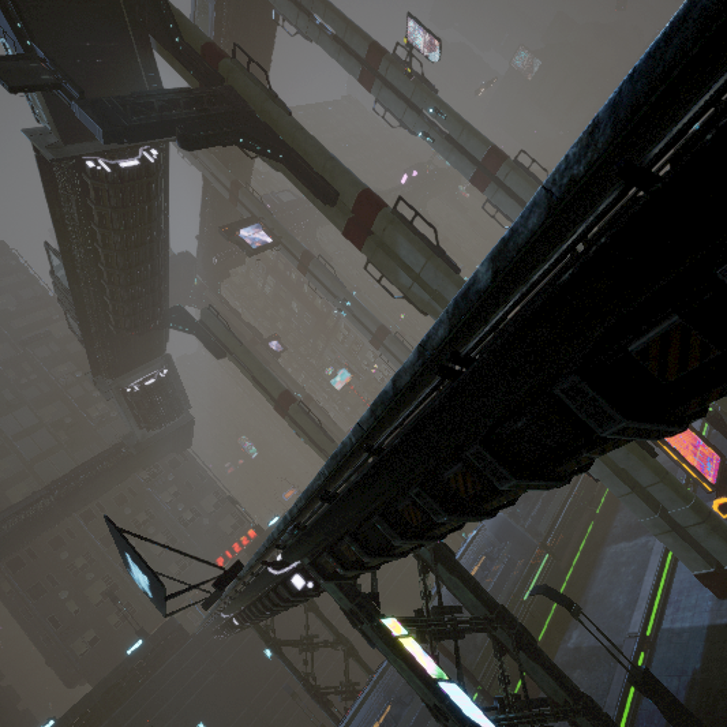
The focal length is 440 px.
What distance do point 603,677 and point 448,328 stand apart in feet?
71.2

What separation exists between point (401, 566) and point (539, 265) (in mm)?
37640

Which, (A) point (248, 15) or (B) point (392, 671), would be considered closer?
(B) point (392, 671)

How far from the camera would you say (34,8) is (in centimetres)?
1647

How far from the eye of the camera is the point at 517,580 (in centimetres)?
2408

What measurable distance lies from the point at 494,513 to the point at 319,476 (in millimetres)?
2367

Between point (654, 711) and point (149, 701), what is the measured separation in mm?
29409

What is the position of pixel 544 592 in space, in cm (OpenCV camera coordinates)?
(534, 674, 1239)

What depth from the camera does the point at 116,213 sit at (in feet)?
67.9

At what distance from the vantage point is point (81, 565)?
39565mm

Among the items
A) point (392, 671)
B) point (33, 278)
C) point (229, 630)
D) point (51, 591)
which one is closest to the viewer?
point (229, 630)

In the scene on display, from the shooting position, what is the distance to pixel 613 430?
10.8 feet

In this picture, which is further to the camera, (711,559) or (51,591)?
(51,591)

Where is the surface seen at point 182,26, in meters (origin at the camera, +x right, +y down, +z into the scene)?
(-7.26, -13.48, 18.37)

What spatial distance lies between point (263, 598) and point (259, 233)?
29357mm

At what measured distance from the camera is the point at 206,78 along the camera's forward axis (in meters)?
18.0

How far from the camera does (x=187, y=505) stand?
44067mm

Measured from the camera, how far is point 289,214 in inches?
2228

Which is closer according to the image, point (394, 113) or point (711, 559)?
point (711, 559)

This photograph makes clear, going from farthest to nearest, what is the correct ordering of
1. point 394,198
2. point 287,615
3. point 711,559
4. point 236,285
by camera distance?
point 236,285 → point 394,198 → point 287,615 → point 711,559

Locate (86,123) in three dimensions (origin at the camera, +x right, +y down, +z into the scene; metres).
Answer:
(-8.79, -7.60, 14.48)

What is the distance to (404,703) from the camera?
17.7 m

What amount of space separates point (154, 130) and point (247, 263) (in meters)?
61.4
